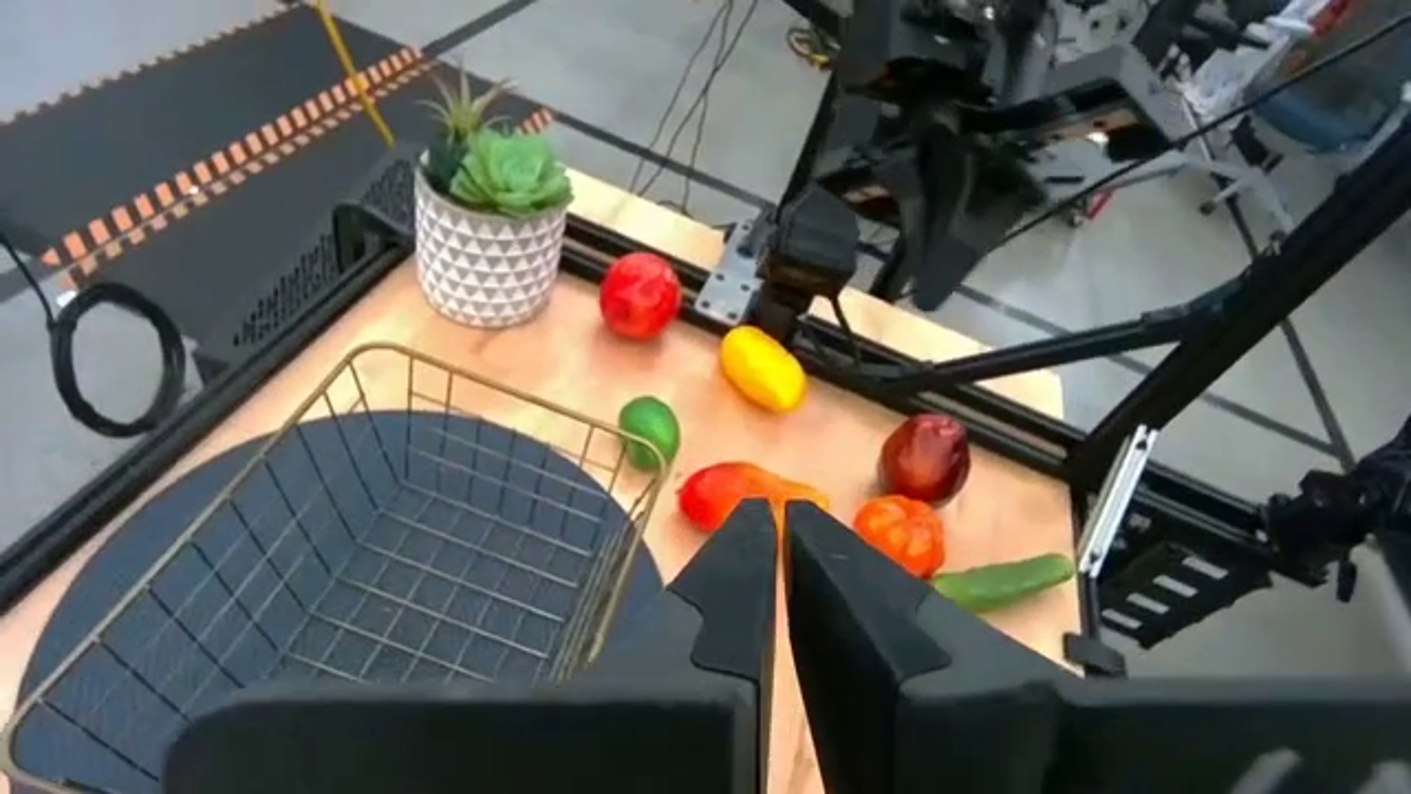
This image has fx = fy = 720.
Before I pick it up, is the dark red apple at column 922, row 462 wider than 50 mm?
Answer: yes
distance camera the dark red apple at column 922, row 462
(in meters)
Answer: 0.623 m from the camera.
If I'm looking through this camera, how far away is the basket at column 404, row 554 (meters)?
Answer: I'd say 0.510 m.
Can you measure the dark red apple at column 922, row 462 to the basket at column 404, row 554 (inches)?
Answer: They're about 16.7 in apart.
